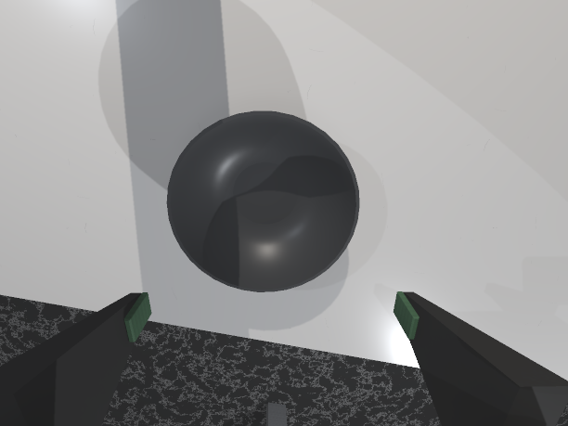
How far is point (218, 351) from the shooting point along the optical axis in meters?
1.478

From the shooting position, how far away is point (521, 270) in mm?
348

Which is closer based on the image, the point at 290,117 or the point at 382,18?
the point at 290,117

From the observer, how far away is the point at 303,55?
0.256m

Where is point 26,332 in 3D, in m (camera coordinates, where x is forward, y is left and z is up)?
(1.381, 1.223, -0.569)

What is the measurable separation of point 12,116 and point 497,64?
17.33 inches

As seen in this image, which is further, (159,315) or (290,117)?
(159,315)

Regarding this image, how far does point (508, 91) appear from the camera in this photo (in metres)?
0.275

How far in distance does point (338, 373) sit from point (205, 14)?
5.648ft

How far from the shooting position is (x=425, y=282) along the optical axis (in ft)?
1.139

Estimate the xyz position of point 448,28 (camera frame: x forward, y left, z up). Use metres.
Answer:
(0.254, -0.143, 0.160)

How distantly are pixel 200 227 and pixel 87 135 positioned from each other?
0.439ft

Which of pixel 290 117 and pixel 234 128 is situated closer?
pixel 290 117

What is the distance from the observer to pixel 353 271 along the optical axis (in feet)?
1.105

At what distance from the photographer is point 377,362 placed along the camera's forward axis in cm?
155.7

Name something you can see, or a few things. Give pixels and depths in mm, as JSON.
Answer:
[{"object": "bowl", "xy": [263, 201], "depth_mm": 298}]

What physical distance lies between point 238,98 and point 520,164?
29.2 centimetres

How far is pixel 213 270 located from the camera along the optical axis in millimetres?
270
